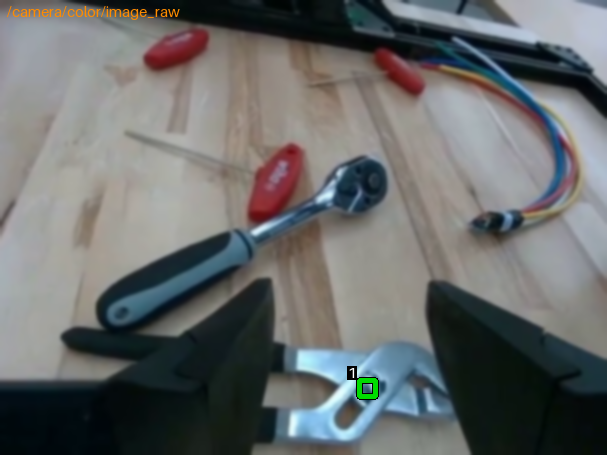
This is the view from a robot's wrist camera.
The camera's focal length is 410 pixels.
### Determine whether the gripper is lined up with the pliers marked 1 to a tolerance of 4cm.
no

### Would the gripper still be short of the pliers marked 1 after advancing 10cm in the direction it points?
no

